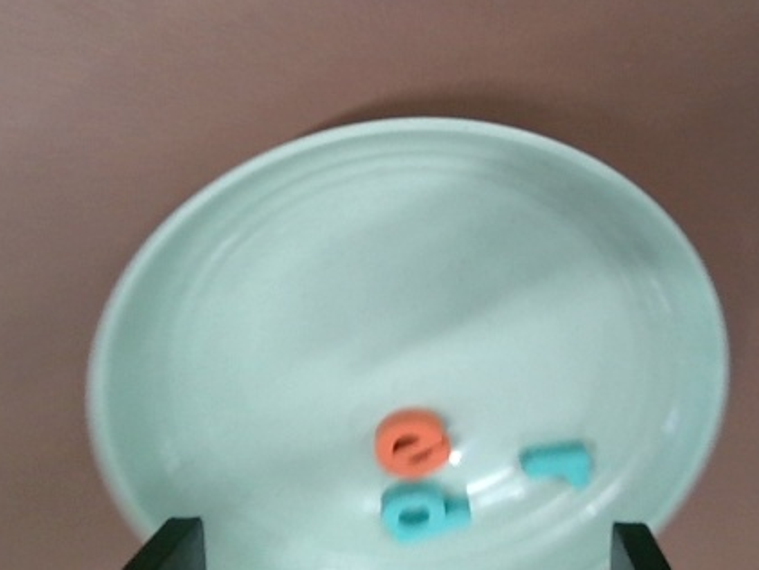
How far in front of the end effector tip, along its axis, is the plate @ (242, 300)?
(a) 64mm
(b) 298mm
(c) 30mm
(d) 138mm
a
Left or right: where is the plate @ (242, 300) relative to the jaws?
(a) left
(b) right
a
